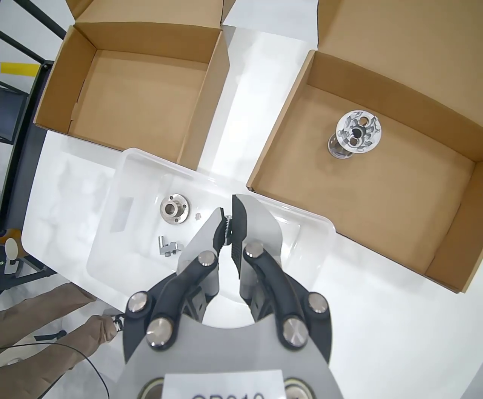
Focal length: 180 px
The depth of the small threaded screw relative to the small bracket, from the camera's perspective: closer.
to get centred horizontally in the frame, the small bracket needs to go right.
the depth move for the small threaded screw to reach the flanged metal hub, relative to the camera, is farther
